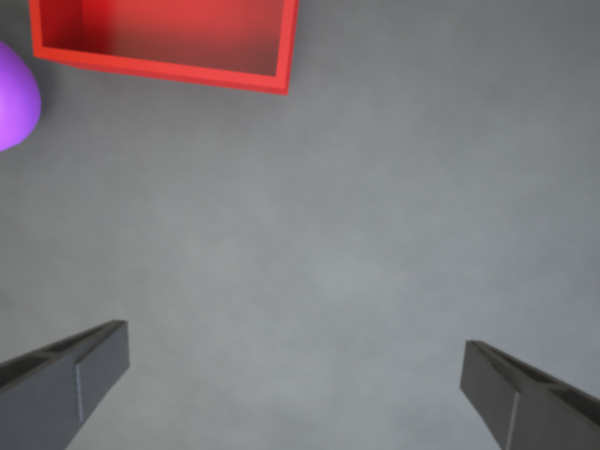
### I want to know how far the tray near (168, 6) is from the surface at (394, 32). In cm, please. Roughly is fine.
That's roughly 13 cm.

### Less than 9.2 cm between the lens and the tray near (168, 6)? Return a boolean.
False

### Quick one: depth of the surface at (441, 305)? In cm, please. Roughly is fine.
25 cm from the camera.

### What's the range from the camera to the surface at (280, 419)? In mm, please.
I'd estimate 279 mm.

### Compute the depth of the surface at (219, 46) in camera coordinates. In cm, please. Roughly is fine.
About 20 cm.

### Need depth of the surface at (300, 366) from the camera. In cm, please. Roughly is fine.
Somewhere near 26 cm.

